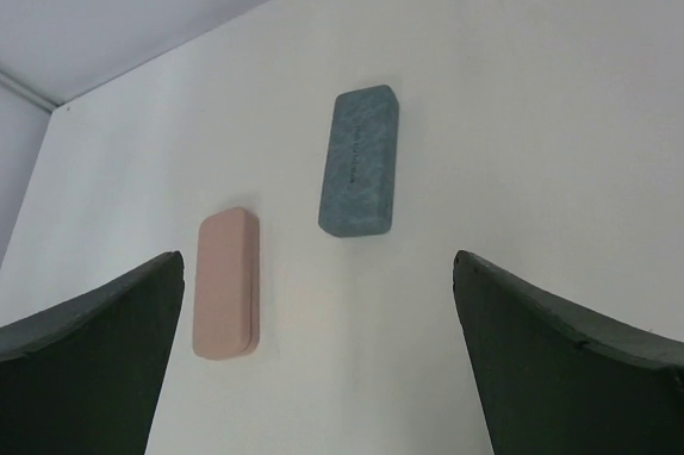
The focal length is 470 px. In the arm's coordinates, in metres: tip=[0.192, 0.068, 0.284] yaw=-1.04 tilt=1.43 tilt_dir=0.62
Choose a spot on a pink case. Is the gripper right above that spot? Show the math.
Pink case: pixel (225, 309)
Where the gripper would land: (497, 375)
Offset right in the image ≈ -0.249 m
Offset up in the image ≈ 0.082 m
Image right, in the arm's axes = (cos(yaw), sin(yaw)) = (cos(-1.04), sin(-1.04)) = (0.506, -0.862)
Image up, in the arm's axes = (-sin(yaw), cos(yaw)) = (0.862, 0.506)
Move = offset right · image right + offset up · image up = -0.249 · (0.506, -0.862) + 0.082 · (0.862, 0.506) = (-0.055, 0.256) m
New position = tip + move = (0.192, 0.068) + (-0.055, 0.256) = (0.137, 0.324) m
Length of the move = √((-0.055)² + 0.256²) = 0.262 m
Lined up (within 0.02 m)? 0.262 ≥ 0.02, so no
